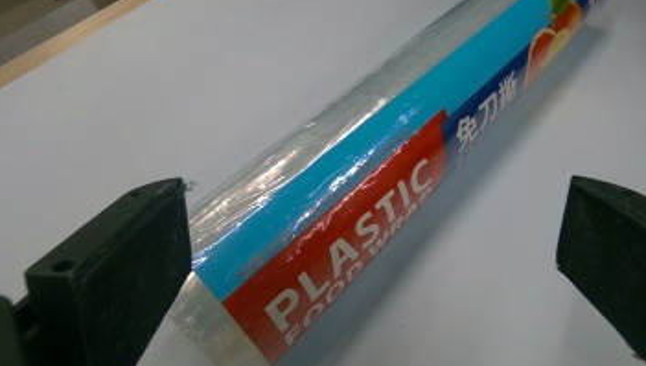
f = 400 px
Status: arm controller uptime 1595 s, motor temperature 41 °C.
Is the roll at x=381, y=160 less than 9 in away from where the picture was taken? True or false?
true
What distance separates the point at x=380, y=276 from the point at x=91, y=287? A rough figure will do.
5 in
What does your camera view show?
A roll of plastic food wrap with a red and blue label lies on a white surface, with black gripper fingers at either side.
For my depth test, please say which of the point at x=630, y=280 and the point at x=254, y=184 is the farther object.
the point at x=254, y=184
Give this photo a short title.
Plastic wrap roll between gripper fingers
closer to camera: the point at x=91, y=287 or the point at x=306, y=234?
the point at x=91, y=287
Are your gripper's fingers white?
No, the gripper fingers are black.
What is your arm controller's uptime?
1595 s
